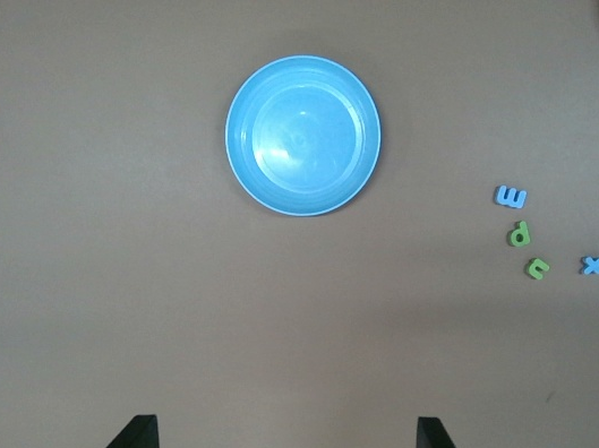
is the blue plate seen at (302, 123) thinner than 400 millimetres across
yep

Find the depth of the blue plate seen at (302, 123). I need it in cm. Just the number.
57.6

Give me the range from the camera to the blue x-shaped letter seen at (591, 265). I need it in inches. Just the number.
23.4

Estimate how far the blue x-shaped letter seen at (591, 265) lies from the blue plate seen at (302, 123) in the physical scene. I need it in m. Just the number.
0.435

